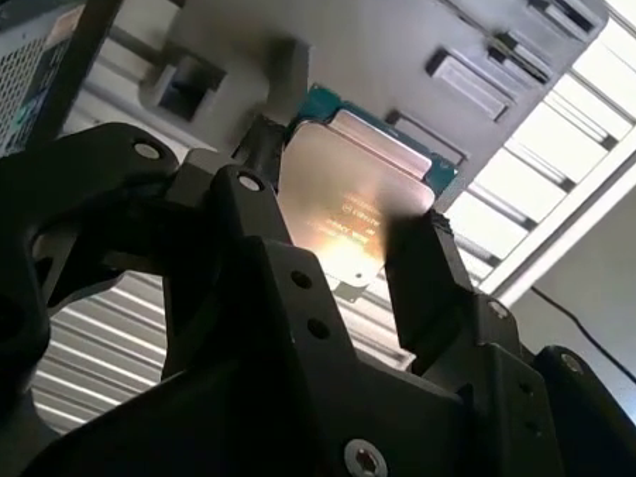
> Which sits closer to the camera, the point at (x=96, y=208) or the point at (x=509, y=220), in this frame?
The point at (x=96, y=208).
> How far is the point at (x=96, y=208) away from the point at (x=509, y=220)? Answer in mm.
367 millimeters.
> From this vantage point, how far off is the point at (x=567, y=284)? Answer in mm.
1501 millimeters.
> Which has the lower depth value, the point at (x=98, y=428) or the point at (x=179, y=2)?
The point at (x=98, y=428).
> How far off is the point at (x=16, y=407) from the point at (x=98, y=428)? Answer in mm.
10 millimeters.
> What depth does the camera see the point at (x=16, y=407) at? Answer in mm.
65 millimeters.
> Quick one: depth of the point at (x=83, y=390)? Answer in mm.
497 millimeters.
